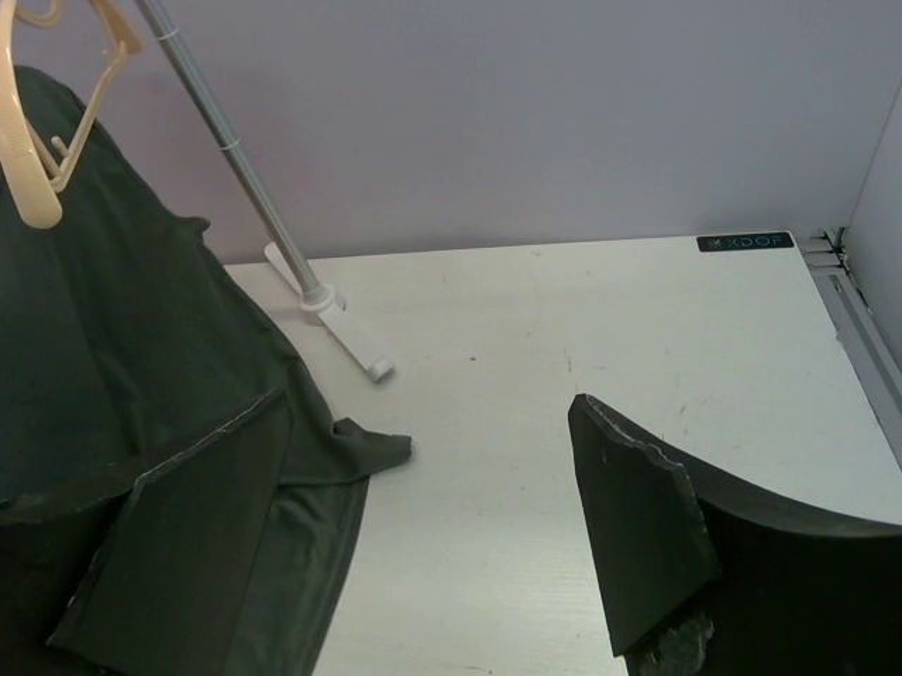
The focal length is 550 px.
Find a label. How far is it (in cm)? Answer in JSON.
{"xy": [758, 240], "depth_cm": 69.8}
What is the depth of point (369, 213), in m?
0.799
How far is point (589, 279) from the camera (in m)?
0.708
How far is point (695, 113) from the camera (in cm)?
62.5
